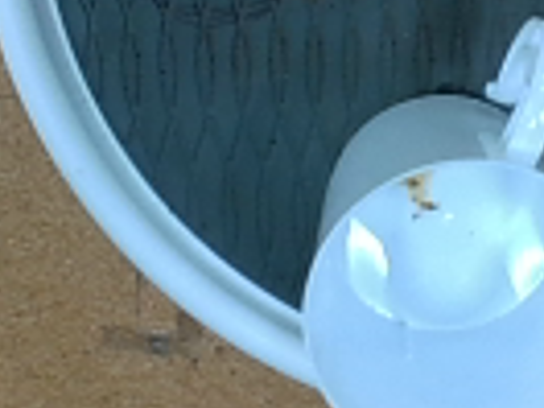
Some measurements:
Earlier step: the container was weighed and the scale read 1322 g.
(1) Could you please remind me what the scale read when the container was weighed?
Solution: The scale read 1322 g.
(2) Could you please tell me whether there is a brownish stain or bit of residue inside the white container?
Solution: Yes, there is a small brownish mark inside the white container.
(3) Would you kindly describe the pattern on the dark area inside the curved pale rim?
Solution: Wavy, net-like dark lines
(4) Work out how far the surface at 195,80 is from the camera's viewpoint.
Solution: 345 millimeters.
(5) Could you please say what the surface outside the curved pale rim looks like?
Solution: A brown, speckled surface
